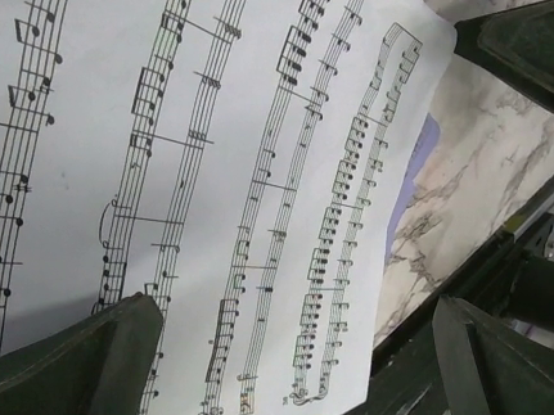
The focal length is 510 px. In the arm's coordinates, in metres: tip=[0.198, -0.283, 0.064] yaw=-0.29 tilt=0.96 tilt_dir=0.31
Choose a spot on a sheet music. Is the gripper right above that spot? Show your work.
Sheet music: pixel (174, 116)
Where the gripper would land: (191, 264)
Error right in the image ≈ -0.002 m
Error up in the image ≈ 0.052 m
Image right, in the arm's axes = (cos(yaw), sin(yaw)) = (cos(-0.29), sin(-0.29)) = (0.958, -0.286)
Image up, in the arm's axes = (-sin(yaw), cos(yaw)) = (0.286, 0.958)
Move = error right × image right + error up × image up = -0.002 × (0.958, -0.286) + 0.052 × (0.286, 0.958) = (0.013, 0.050) m
New position = tip + move = (0.198, -0.283) + (0.013, 0.050) = (0.211, -0.233) m
Length of the move = √(0.013² + 0.050²) = 0.052 m
Lined up (within 0.02 m)? 0.052 ≥ 0.02, so no
